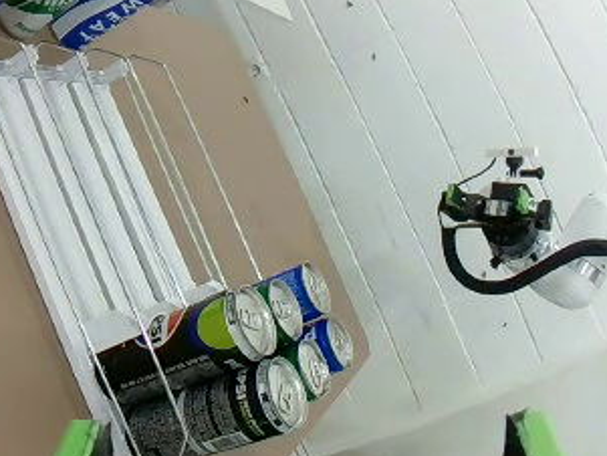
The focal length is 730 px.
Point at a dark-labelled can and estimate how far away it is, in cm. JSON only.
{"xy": [216, 335], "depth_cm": 49.3}
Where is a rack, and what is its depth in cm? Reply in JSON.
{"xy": [61, 114], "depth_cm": 67.3}
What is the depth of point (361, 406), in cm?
205.4
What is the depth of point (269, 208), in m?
1.016
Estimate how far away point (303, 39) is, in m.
2.045
